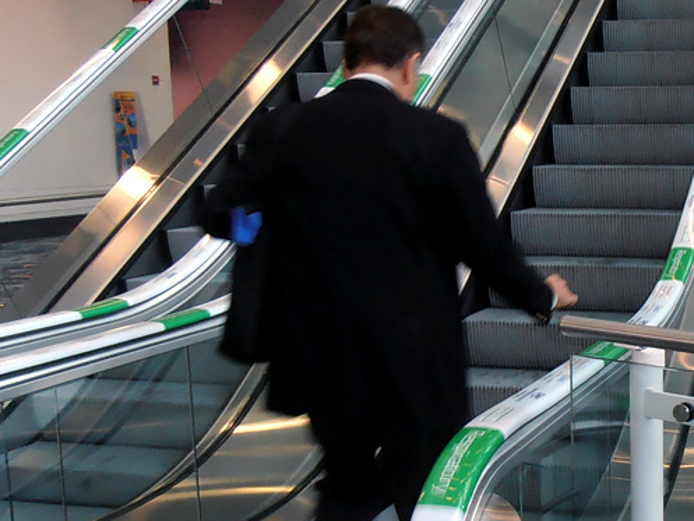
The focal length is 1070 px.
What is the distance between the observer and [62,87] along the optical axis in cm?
502

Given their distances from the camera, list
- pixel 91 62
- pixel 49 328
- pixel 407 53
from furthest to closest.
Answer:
pixel 91 62, pixel 49 328, pixel 407 53

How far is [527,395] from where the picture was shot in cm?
224

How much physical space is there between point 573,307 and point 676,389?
243 centimetres

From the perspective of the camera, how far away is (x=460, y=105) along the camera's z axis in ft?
19.2

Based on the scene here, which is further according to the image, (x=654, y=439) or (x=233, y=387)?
(x=233, y=387)

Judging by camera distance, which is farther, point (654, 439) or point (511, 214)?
point (511, 214)

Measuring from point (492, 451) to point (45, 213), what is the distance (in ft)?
12.6

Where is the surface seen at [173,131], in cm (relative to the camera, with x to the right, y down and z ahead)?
(-96, -71, 591)

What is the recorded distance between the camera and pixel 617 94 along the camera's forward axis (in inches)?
233

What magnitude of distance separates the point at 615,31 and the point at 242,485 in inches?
156

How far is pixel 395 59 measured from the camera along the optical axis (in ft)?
7.52

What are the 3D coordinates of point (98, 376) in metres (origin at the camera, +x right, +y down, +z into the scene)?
(-0.70, 0.32, 2.96)

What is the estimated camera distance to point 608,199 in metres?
5.40

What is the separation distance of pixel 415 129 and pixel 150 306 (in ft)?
7.60

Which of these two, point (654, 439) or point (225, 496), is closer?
point (654, 439)

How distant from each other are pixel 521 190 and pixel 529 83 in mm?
851

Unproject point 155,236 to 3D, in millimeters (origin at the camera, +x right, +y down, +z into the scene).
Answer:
(-949, -118, 5265)

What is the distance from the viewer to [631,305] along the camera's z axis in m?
4.76

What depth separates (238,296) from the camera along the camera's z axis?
223 centimetres

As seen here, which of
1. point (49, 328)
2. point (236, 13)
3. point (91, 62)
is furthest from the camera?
point (236, 13)

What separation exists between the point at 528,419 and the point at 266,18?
524 cm

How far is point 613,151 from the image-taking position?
18.6ft
